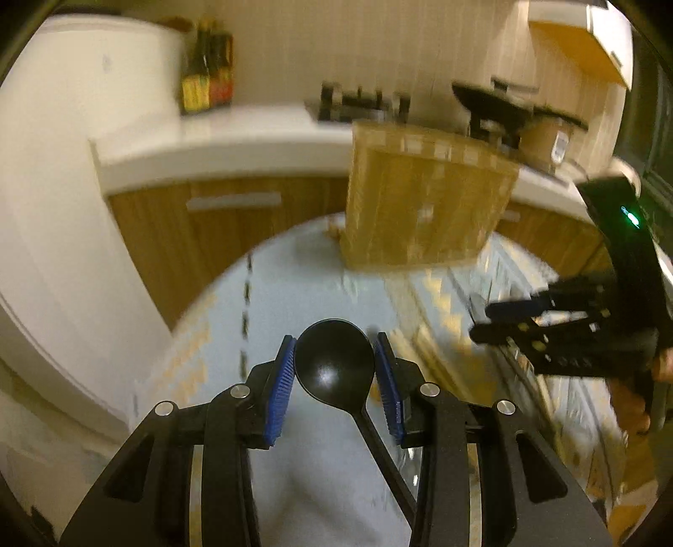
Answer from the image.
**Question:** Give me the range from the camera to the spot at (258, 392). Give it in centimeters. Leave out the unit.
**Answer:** 7.9

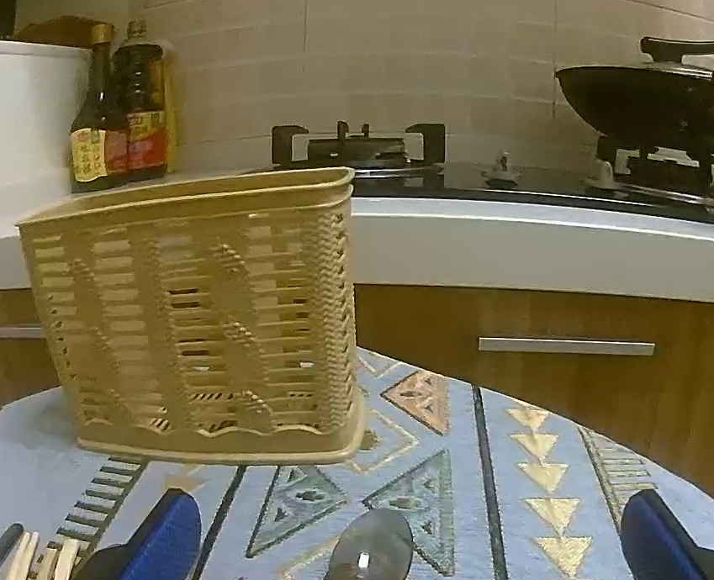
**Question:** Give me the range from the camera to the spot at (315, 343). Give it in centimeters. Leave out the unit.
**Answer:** 24.7

